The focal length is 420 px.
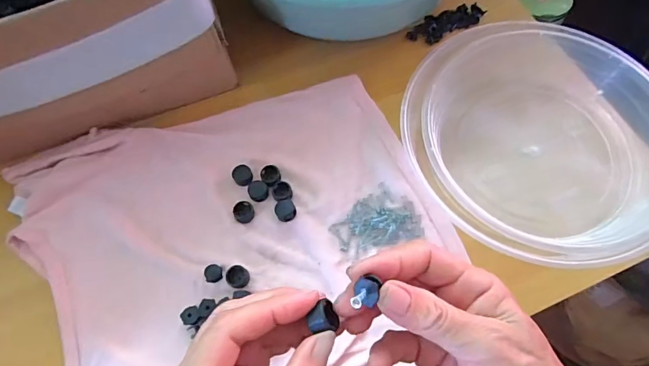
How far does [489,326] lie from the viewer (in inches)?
8.10

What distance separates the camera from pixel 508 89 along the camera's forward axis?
39.5cm

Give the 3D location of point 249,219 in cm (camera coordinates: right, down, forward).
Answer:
(-6.3, 3.1, 35.6)

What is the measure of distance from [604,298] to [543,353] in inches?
23.00

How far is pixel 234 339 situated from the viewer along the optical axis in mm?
189

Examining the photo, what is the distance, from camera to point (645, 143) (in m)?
0.365

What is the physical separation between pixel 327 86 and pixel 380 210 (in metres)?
0.132

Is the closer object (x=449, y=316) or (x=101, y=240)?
(x=449, y=316)

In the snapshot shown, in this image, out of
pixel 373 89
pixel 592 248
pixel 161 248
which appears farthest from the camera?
pixel 373 89

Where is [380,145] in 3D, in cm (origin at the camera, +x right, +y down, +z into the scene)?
(5.1, -3.4, 38.6)

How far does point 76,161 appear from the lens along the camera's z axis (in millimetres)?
377

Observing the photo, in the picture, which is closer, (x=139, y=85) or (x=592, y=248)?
(x=592, y=248)

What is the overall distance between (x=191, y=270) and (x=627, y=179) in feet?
1.231

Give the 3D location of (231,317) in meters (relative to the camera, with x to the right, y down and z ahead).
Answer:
(-0.043, 0.062, 0.196)

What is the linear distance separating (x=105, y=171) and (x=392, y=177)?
10.06 inches

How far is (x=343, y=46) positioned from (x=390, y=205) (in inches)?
7.37

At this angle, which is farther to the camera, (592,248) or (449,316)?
(592,248)

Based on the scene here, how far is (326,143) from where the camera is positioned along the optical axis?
15.16 inches

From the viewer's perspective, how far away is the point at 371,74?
0.432m

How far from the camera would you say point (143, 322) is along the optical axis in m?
0.328

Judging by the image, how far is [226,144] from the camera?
1.259ft

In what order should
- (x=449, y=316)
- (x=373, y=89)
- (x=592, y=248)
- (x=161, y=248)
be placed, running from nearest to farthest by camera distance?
(x=449, y=316) < (x=592, y=248) < (x=161, y=248) < (x=373, y=89)

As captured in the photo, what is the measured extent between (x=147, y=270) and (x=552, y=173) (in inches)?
14.22
